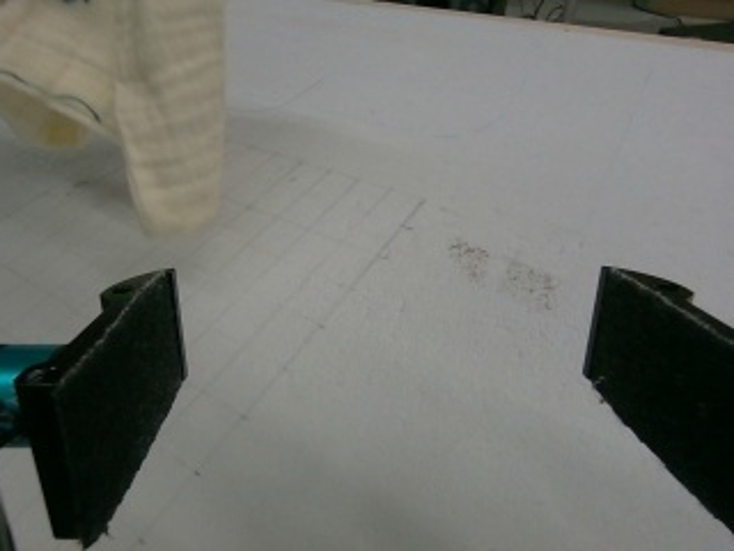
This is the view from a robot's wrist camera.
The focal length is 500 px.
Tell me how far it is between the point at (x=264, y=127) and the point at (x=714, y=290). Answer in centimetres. 25.4 centimetres.
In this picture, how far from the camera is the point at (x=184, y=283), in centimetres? 22.0 centimetres.
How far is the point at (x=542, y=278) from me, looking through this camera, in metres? 0.216 metres.
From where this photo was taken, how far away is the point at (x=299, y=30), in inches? 17.5 inches.
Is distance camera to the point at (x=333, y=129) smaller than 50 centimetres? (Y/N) Y.
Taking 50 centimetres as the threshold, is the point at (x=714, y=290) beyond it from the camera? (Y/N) N.
